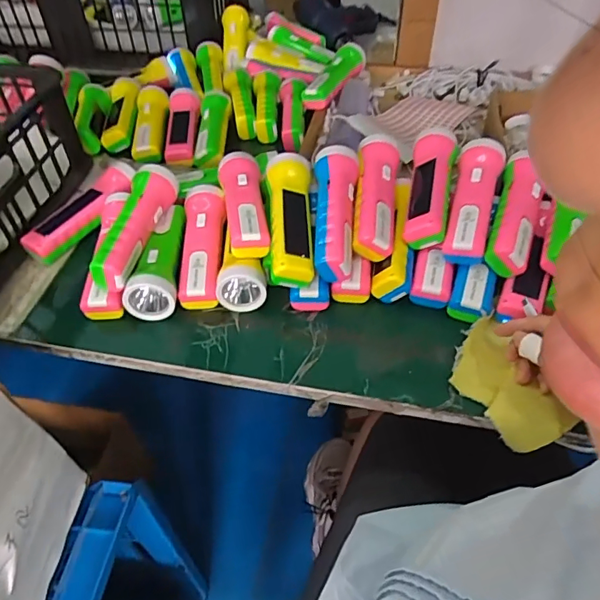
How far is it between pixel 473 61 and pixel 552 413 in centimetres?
63.1

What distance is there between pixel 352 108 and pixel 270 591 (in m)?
1.035

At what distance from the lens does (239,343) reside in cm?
50.3

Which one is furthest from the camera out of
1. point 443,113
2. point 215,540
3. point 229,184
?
point 215,540

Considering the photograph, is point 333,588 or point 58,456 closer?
point 333,588

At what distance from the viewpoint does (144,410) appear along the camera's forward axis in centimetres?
127.5

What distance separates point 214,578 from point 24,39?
1250mm

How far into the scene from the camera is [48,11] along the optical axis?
94.1cm

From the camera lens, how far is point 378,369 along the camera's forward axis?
48.3cm

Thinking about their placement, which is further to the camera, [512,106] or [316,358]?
[512,106]

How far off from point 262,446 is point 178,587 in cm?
46.1

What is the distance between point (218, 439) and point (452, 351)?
1000mm

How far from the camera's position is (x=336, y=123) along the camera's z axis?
2.425 feet

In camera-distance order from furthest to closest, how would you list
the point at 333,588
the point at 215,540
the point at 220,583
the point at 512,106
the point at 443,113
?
the point at 215,540, the point at 220,583, the point at 443,113, the point at 512,106, the point at 333,588

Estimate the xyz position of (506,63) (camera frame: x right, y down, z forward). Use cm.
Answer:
(34.3, -39.1, 80.5)

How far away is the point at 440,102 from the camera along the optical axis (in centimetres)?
79.7

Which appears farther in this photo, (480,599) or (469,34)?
(469,34)

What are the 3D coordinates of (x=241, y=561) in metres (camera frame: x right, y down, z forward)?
(-0.140, 0.621, 1.156)

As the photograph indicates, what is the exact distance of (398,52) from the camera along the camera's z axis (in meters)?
0.864

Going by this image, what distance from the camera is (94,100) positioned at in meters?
0.815

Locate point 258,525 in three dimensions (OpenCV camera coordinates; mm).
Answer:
(-112, 602, 1298)

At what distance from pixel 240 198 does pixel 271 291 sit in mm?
114

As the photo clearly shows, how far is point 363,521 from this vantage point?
1.473 feet
